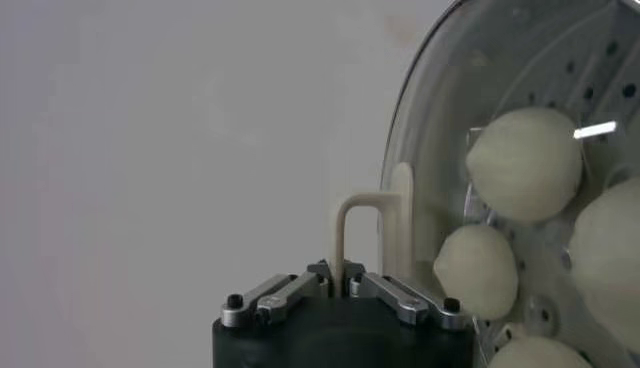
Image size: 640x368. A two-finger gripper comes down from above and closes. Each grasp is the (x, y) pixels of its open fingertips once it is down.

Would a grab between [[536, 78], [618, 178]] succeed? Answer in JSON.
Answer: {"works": false, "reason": "slips"}

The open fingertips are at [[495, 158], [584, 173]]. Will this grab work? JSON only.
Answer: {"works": true}

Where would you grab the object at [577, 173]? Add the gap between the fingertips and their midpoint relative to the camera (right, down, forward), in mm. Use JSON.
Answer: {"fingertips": [[511, 107], [574, 207]], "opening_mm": 89, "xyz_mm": [142, -22, 213]}

